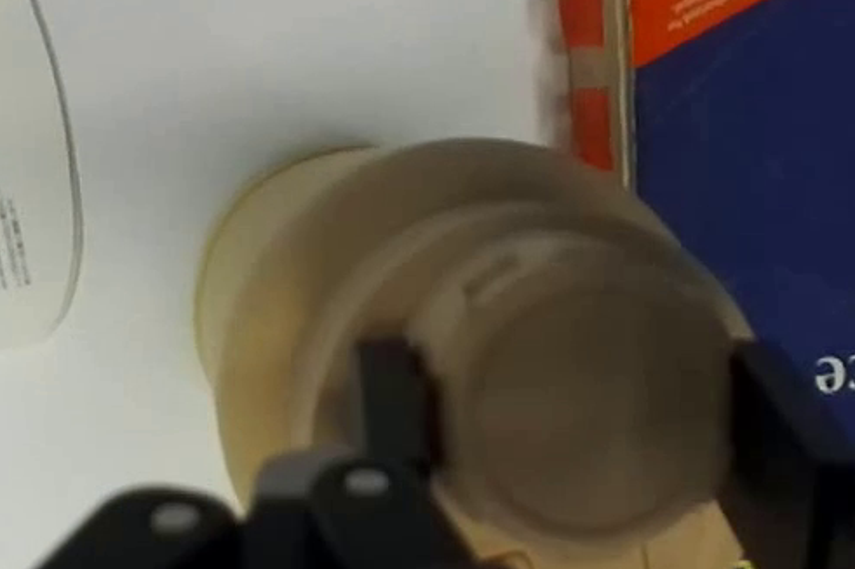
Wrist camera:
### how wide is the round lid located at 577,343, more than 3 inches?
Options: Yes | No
No

